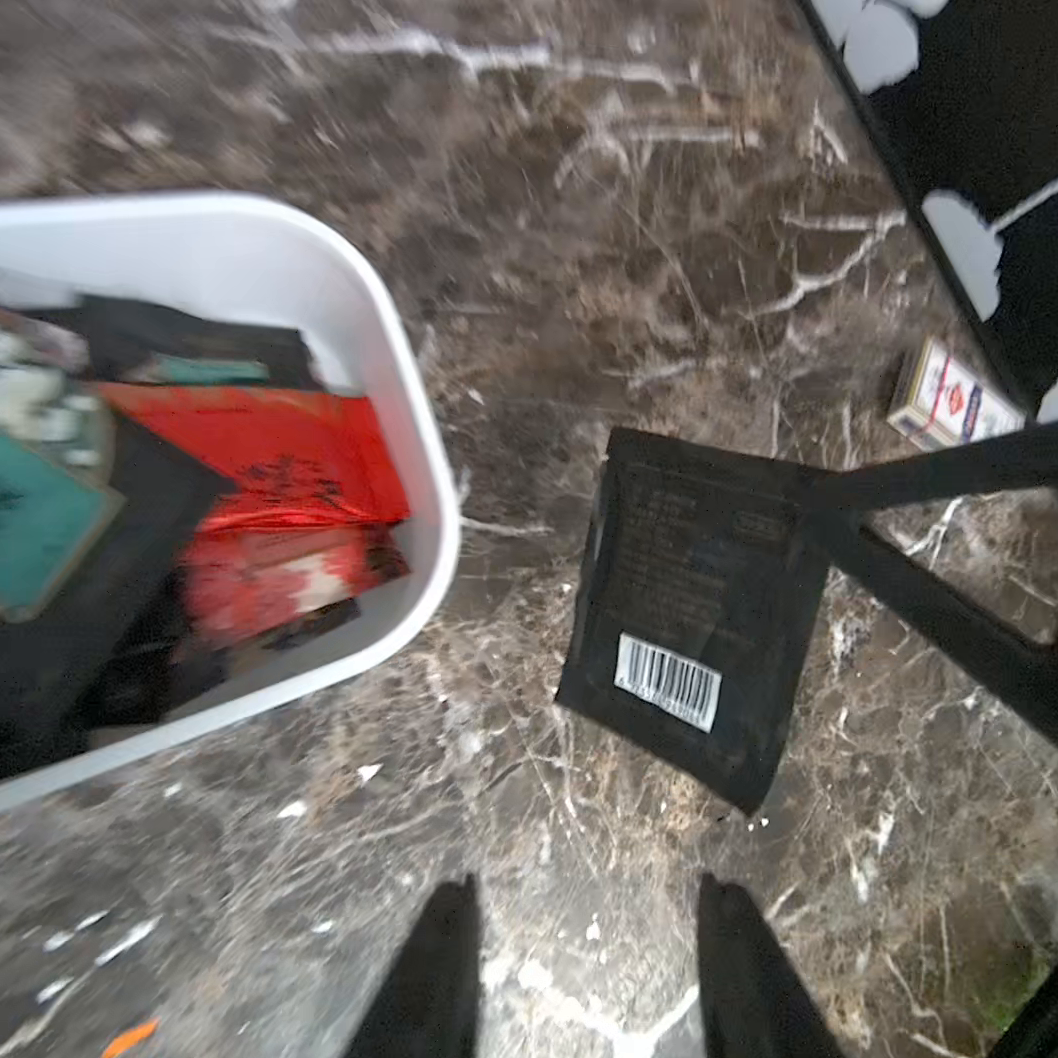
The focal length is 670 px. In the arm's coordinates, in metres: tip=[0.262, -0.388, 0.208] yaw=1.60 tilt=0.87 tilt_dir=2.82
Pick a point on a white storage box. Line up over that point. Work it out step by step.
White storage box: at (234, 259)
Where the gripper would land: (416, 831)
Gap right in the picture: about -0.090 m
Gap up in the picture: about 0.195 m
Picture right, in the arm's axes = (cos(yaw), sin(yaw)) = (cos(1.60), sin(1.60)) = (-0.029, 1.000)
Picture up, in the arm's axes = (-sin(yaw), cos(yaw)) = (-1.000, -0.029)
Move = gap right * picture right + gap up * picture up = -0.090 * (-0.029, 1.000) + 0.195 * (-1.000, -0.029) = (-0.192, -0.096) m
New position = tip + move = (0.262, -0.388) + (-0.192, -0.096) = (0.070, -0.484) m
Length of the move = sqrt((-0.192)^2 + (-0.096)^2) = 0.215 m
Lined up already (within 0.02 m)? 0.215 >= 0.02, so no
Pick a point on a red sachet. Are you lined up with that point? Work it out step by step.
Red sachet: at (301, 455)
Where the gripper would land: (416, 831)
Gap right in the picture: about -0.056 m
Gap up in the picture: about 0.121 m
Picture right, in the arm's axes = (cos(yaw), sin(yaw)) = (cos(1.60), sin(1.60)) = (-0.029, 1.000)
Picture up, in the arm's axes = (-sin(yaw), cos(yaw)) = (-1.000, -0.029)
Move = gap right * picture right + gap up * picture up = -0.056 * (-0.029, 1.000) + 0.121 * (-1.000, -0.029) = (-0.119, -0.060) m
New position = tip + move = (0.262, -0.388) + (-0.119, -0.060) = (0.143, -0.448) m
Length of the move = sqrt((-0.119)^2 + (-0.060)^2) = 0.133 m
Lined up (within 0.02 m)? 0.133 >= 0.02, so no
